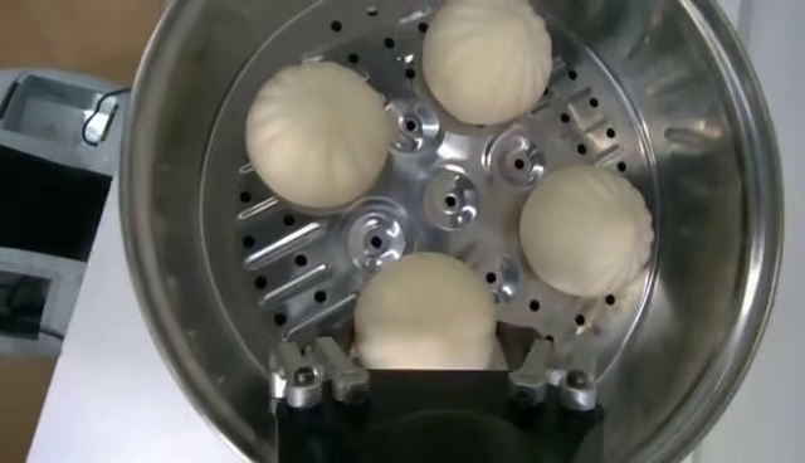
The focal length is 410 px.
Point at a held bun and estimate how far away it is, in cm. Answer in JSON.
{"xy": [424, 310], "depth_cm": 22.6}
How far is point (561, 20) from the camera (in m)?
0.261
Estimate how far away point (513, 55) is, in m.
0.210
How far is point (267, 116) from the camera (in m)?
0.192
